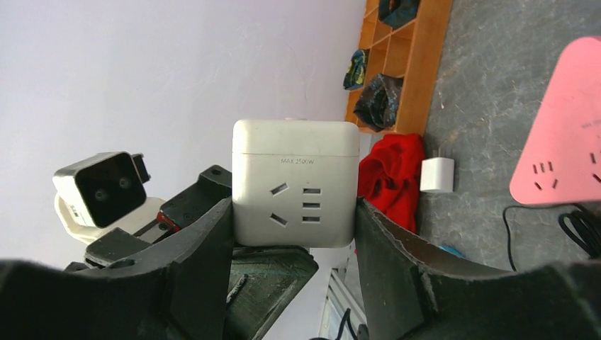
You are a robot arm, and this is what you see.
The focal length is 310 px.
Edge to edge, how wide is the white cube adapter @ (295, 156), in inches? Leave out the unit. 2.1
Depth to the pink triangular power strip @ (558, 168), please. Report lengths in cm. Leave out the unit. 23.5
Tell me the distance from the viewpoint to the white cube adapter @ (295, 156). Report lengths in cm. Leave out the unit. 13.0
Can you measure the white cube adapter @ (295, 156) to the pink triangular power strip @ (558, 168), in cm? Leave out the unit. 22.8
